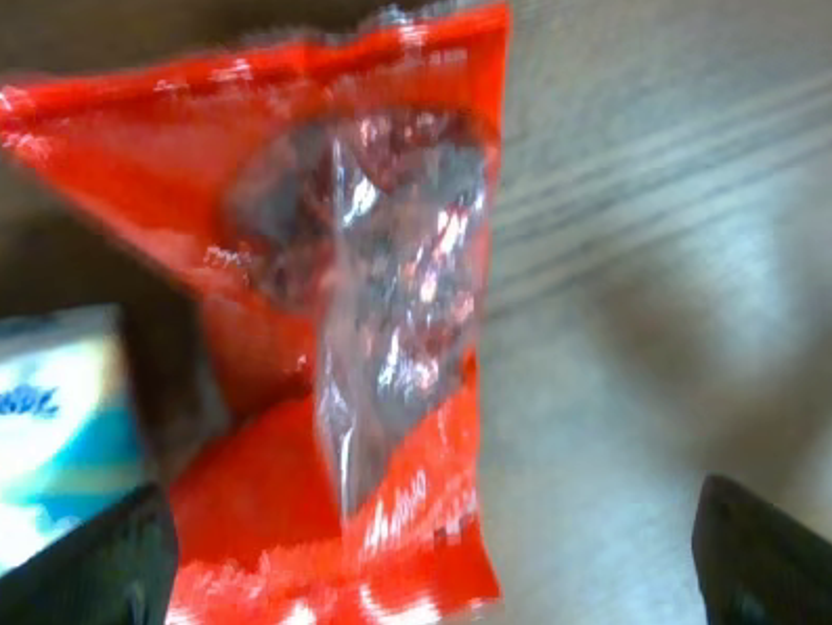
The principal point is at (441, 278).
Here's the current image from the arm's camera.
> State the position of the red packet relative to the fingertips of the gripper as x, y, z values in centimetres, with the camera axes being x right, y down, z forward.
-3.1, -5.7, 4.1
